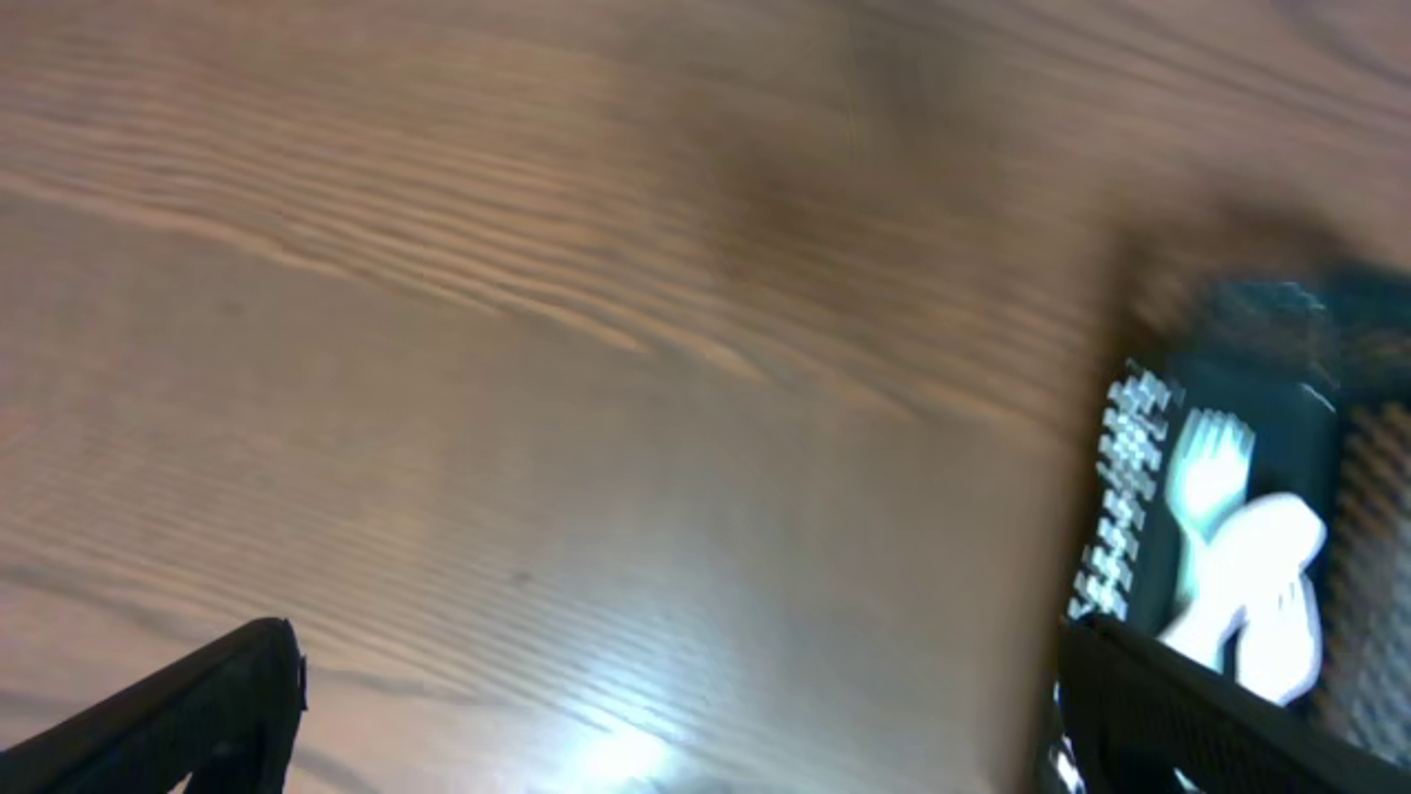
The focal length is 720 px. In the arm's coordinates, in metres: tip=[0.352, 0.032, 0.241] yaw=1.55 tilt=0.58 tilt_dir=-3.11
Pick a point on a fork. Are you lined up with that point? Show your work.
Fork: pixel (1207, 481)
Going straight down, the gripper lands at: (726, 531)
Gap right in the image ≈ 0.222 m
Gap up in the image ≈ 0.026 m
Image right, in the arm's axes = (cos(yaw), sin(yaw)) = (cos(1.55), sin(1.55)) = (0.021, 1.000)
Image up, in the arm's axes = (-sin(yaw), cos(yaw)) = (-1.000, 0.021)
Move = gap right * image right + gap up * image up = 0.222 * (0.021, 1.000) + 0.026 * (-1.000, 0.021) = (-0.021, 0.223) m
New position = tip + move = (0.352, 0.032) + (-0.021, 0.223) = (0.331, 0.255) m
Length of the move = sqrt((-0.021)^2 + 0.223^2) = 0.224 m
Lined up (within 0.02 m)? 0.224 >= 0.02, so no
